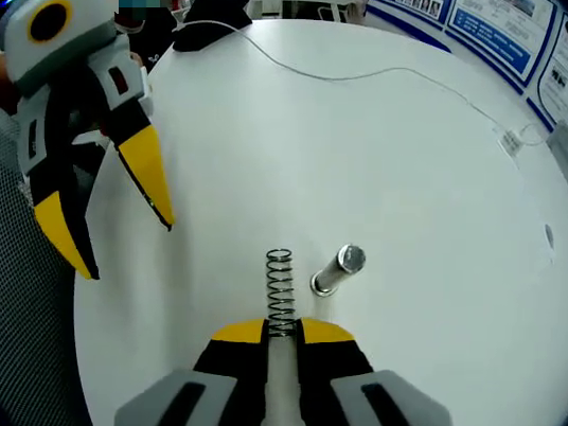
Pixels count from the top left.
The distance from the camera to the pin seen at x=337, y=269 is 0.085 m.
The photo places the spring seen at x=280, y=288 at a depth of 0.129 m.
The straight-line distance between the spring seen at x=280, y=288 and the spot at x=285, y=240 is 0.032 m.
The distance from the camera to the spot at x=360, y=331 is 0.117 m.
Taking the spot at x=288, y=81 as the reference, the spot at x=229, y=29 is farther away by 0.119 m.
